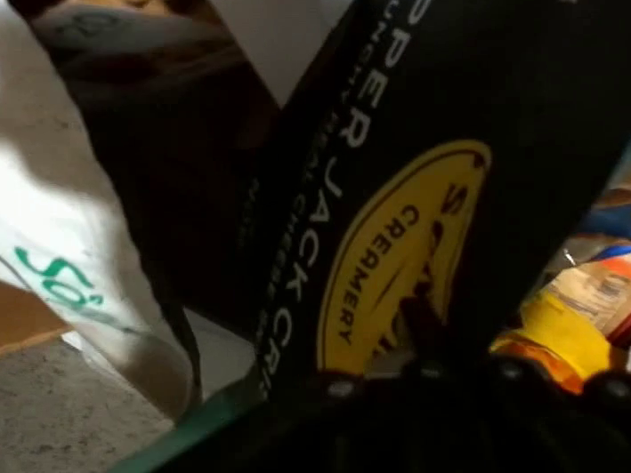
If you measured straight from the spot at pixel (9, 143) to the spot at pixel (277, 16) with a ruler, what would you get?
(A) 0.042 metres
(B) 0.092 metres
(B)

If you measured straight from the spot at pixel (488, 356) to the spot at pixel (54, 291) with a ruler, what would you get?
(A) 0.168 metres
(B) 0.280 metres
(A)

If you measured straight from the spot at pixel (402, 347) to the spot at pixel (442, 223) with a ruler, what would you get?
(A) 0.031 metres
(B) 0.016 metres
(A)

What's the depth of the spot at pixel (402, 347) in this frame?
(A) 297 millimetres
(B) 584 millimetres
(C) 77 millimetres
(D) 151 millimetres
(D)

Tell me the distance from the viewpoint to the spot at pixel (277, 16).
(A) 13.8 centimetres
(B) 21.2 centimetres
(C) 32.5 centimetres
(B)

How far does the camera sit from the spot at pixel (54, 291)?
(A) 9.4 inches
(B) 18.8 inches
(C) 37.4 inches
(A)

